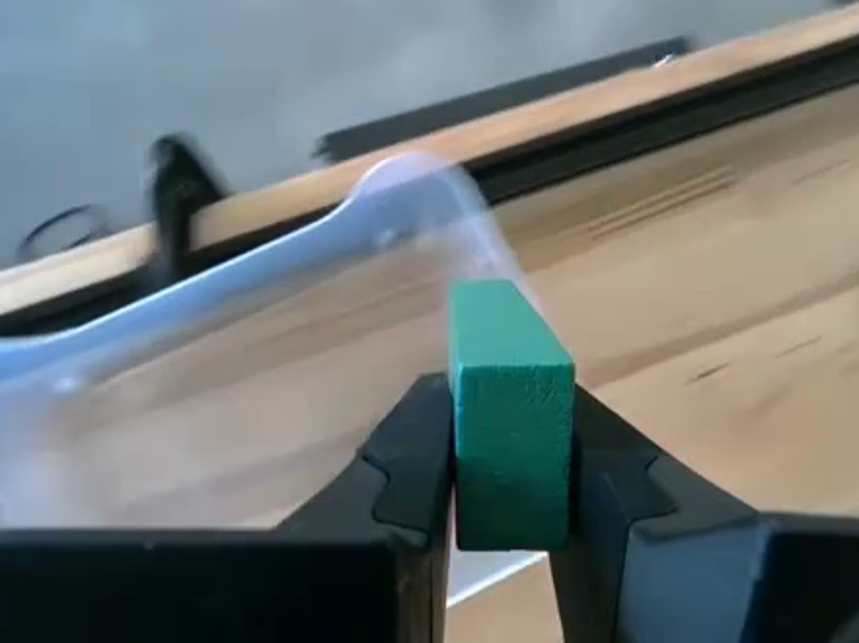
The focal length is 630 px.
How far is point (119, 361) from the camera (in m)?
0.279
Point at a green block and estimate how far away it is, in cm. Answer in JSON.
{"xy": [505, 427], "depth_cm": 8.1}
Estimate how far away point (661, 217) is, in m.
0.307
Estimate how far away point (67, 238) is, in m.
1.203
